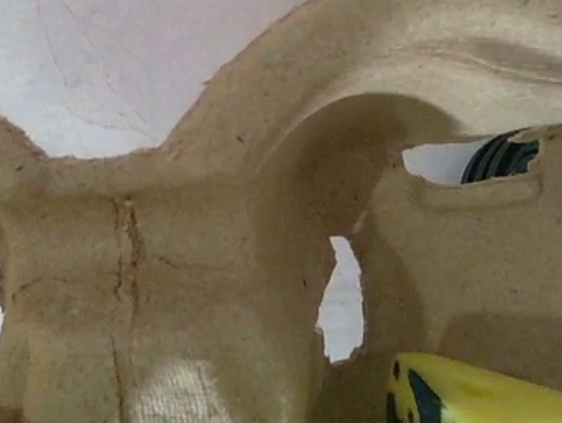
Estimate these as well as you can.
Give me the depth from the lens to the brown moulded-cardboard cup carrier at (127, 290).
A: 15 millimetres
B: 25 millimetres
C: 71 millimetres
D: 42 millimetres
C
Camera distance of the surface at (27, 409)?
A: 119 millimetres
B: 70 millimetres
B
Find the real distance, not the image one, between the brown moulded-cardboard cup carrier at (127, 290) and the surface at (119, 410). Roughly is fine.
13 millimetres
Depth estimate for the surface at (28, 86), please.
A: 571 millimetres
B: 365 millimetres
B
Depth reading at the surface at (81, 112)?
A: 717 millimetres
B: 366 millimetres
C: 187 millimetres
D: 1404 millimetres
B
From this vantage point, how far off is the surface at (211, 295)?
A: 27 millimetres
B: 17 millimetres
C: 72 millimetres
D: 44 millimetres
C
